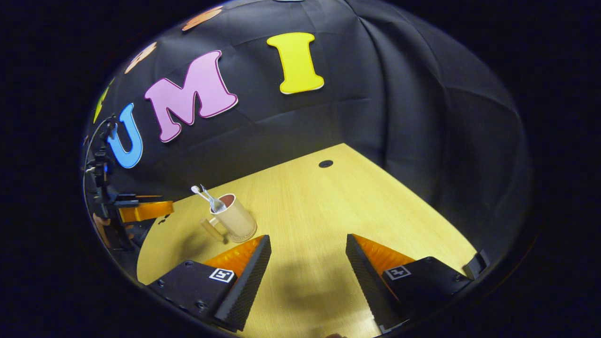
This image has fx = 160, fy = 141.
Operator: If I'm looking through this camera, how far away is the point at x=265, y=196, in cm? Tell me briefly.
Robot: Roughly 45.2cm from the viewpoint.
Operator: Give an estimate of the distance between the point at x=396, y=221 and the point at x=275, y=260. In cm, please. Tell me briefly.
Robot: Roughly 25.7cm in a straight line.
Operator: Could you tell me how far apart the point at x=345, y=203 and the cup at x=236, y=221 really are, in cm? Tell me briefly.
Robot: They're about 25.4cm apart.
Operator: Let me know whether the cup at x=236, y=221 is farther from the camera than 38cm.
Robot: no
